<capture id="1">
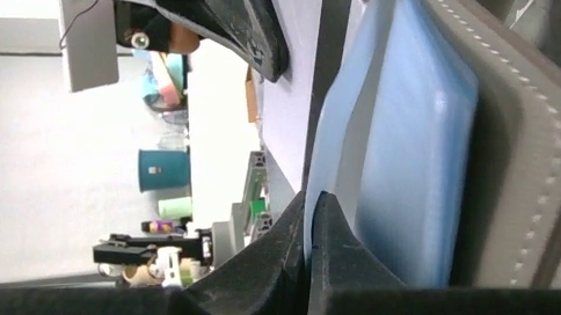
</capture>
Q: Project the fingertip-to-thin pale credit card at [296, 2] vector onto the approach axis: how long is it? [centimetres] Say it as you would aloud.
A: Four centimetres
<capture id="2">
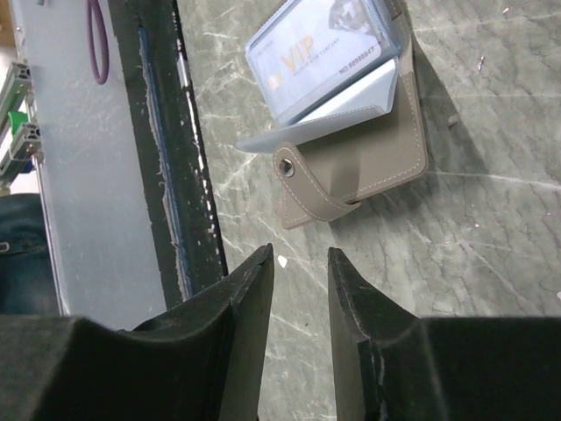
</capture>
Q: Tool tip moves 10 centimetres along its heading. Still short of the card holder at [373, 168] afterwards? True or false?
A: False
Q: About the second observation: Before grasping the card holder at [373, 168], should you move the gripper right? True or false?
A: True
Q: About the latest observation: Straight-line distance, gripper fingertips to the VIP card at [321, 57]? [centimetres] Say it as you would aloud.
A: Thirteen centimetres
